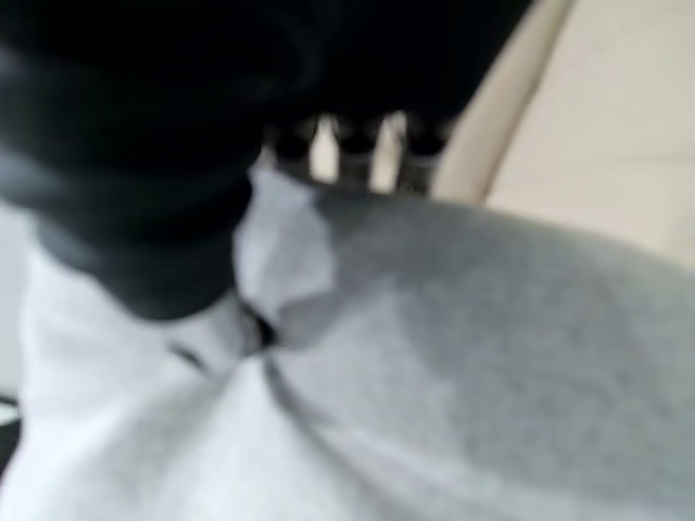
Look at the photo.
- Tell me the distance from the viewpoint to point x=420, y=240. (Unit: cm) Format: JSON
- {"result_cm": 10.5}
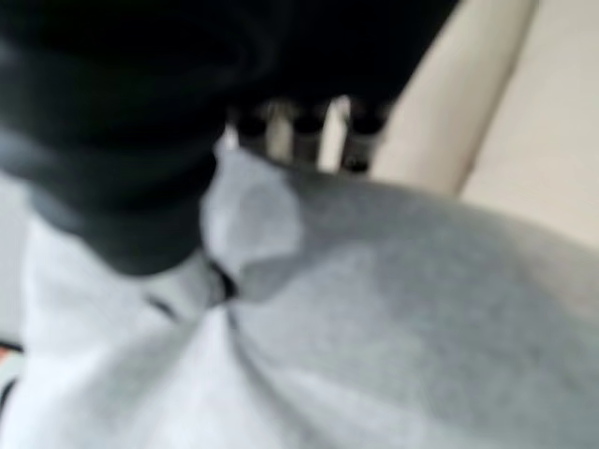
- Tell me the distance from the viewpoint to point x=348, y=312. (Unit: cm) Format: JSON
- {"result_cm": 9.3}
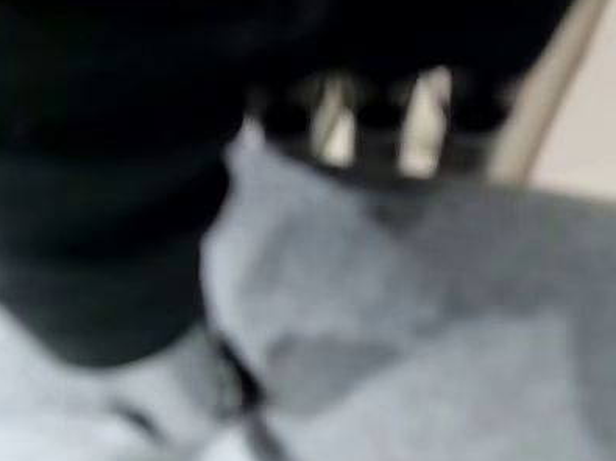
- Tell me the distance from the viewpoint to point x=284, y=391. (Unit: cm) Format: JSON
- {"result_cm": 9.2}
